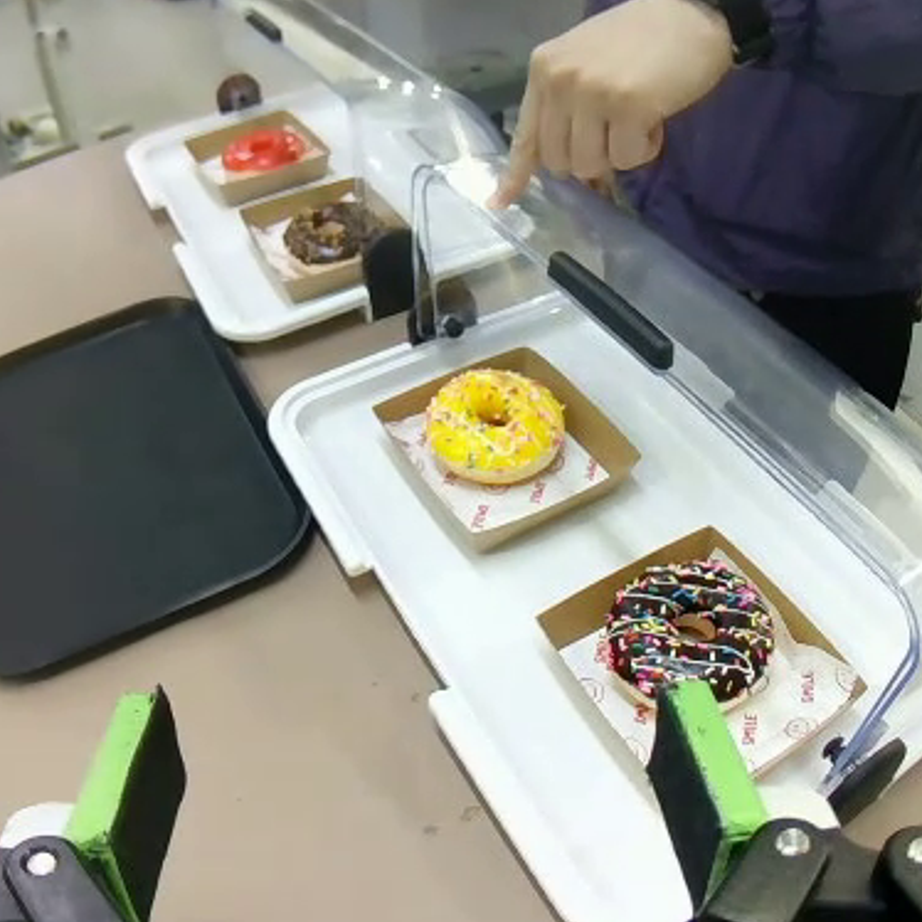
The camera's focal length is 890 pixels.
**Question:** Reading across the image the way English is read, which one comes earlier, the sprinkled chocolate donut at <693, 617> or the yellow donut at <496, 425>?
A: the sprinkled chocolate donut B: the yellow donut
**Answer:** B: the yellow donut

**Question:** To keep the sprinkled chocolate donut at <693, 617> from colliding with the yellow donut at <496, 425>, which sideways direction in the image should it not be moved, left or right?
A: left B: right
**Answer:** A: left

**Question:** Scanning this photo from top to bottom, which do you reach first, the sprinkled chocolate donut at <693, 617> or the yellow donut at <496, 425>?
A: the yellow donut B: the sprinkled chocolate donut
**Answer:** A: the yellow donut

